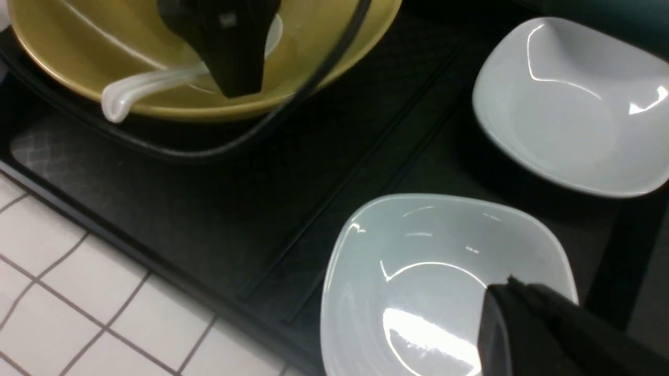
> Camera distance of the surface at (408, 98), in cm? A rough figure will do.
about 34 centimetres
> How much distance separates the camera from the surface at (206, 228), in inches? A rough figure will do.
about 12 inches
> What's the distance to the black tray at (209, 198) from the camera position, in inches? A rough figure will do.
about 12 inches
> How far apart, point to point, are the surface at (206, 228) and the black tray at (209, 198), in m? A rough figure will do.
about 0.02 metres
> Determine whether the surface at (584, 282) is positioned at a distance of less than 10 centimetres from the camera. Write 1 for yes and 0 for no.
0
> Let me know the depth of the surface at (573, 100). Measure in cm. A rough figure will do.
about 34 centimetres
